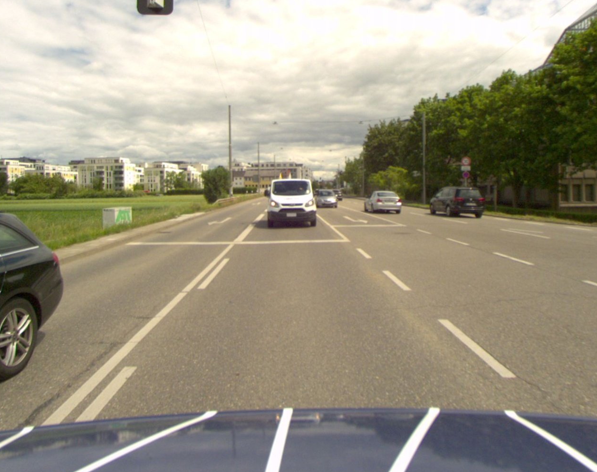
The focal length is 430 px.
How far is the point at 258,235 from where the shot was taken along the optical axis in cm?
1545

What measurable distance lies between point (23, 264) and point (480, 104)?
129ft

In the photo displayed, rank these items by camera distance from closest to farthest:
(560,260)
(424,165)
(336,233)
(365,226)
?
1. (560,260)
2. (336,233)
3. (365,226)
4. (424,165)

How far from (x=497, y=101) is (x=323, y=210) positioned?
59.1ft

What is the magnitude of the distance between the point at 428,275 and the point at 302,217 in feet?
31.3

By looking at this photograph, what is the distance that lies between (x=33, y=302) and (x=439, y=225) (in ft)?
58.3

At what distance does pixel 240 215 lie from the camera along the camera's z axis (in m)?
26.1

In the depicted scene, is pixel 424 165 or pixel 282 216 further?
pixel 424 165

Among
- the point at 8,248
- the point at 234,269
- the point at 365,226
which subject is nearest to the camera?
the point at 8,248

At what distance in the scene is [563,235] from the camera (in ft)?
50.8

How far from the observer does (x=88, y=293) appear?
7245 mm

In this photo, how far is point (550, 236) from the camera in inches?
577

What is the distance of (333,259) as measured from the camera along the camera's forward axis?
1025cm

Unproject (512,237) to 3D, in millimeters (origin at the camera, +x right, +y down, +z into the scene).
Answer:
(7137, -10, 14694)

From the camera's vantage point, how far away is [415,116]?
168ft

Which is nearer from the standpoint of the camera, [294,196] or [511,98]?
[294,196]

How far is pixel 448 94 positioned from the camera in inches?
1960

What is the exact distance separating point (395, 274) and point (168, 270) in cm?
465

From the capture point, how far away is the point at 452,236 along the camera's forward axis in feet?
48.3

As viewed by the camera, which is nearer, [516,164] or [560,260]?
[560,260]

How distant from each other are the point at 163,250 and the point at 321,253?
4412 millimetres

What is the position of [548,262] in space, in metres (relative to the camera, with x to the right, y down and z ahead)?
(5.34, 0.53, 9.48)

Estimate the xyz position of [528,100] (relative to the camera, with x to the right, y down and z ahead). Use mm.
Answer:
(17194, -10238, 31878)
